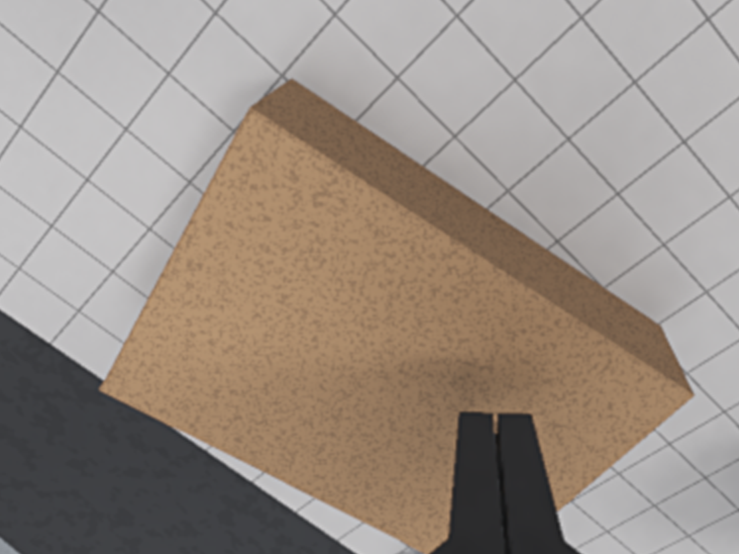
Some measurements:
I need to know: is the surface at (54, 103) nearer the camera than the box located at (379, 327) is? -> No.
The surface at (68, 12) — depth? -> 155 mm.
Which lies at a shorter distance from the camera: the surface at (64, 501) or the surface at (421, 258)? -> The surface at (421, 258).
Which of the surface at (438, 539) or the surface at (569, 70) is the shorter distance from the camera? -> The surface at (569, 70).
